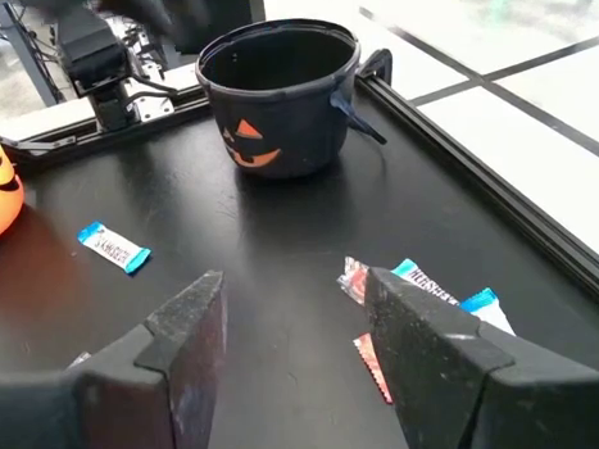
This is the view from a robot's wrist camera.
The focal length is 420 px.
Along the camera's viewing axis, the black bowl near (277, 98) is 39.5 cm out.
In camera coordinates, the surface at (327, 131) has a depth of 45.0 cm.
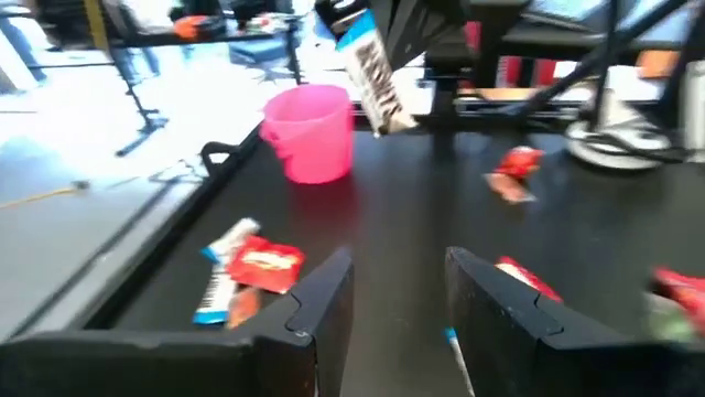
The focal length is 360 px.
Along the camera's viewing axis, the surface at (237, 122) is 280.3 cm out.
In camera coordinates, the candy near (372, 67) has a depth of 24.2 cm.
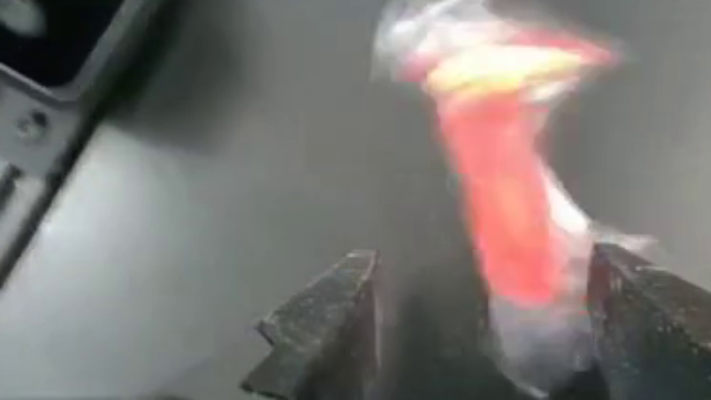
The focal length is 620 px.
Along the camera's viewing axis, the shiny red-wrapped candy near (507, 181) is 12.6 cm out.
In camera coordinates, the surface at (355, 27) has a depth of 14.6 cm.
